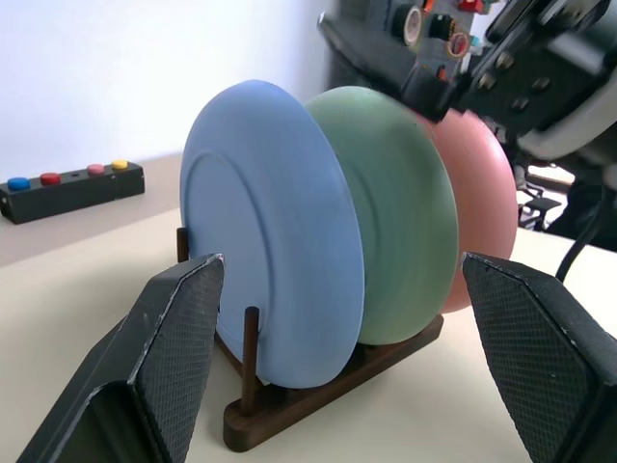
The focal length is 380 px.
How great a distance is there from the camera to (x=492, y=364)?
0.087 metres

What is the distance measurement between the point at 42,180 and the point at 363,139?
45.0cm

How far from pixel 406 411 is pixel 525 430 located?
0.222 metres

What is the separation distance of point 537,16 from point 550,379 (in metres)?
0.124

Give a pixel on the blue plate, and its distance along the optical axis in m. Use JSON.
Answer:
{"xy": [270, 270], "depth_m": 0.189}

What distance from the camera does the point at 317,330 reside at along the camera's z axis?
0.180 meters

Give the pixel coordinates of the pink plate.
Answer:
(477, 213)

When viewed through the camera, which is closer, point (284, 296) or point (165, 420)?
point (165, 420)

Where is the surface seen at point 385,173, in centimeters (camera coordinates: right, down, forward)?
(4.0, -3.1, 20.0)

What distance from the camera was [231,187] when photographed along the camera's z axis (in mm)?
203

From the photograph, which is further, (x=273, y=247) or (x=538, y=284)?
(x=273, y=247)

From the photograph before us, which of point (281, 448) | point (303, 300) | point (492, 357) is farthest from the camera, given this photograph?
point (281, 448)

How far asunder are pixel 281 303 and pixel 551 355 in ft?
0.442

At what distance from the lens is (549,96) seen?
143 millimetres

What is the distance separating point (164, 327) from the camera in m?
0.066

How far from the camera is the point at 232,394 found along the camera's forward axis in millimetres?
270

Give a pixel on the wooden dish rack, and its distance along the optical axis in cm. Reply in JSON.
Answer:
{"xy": [317, 401], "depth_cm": 26.4}

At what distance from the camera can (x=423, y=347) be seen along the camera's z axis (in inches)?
13.36

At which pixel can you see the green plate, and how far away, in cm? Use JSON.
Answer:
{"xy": [395, 222], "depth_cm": 20.0}

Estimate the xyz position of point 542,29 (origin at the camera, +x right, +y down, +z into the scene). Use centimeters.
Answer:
(8.0, -7.0, 13.0)

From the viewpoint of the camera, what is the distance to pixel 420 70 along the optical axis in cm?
16.6
